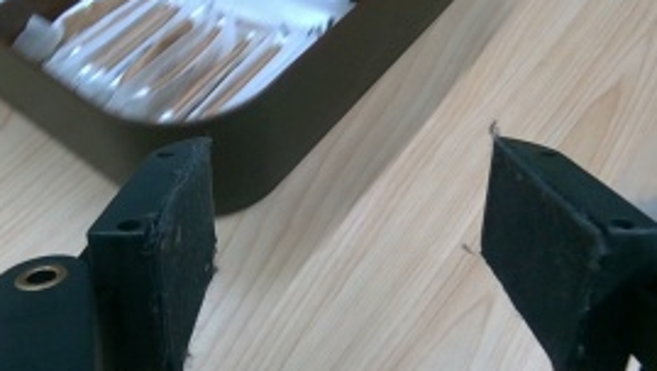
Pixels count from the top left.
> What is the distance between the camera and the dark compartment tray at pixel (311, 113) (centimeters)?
About 22.1 centimeters
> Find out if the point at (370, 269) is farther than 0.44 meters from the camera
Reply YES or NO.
NO
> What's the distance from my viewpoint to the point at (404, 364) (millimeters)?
About 191 millimeters
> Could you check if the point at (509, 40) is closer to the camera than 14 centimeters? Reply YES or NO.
NO
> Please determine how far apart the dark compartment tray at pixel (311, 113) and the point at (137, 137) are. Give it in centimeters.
About 7.4 centimeters
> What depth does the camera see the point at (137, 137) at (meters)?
About 0.176 meters
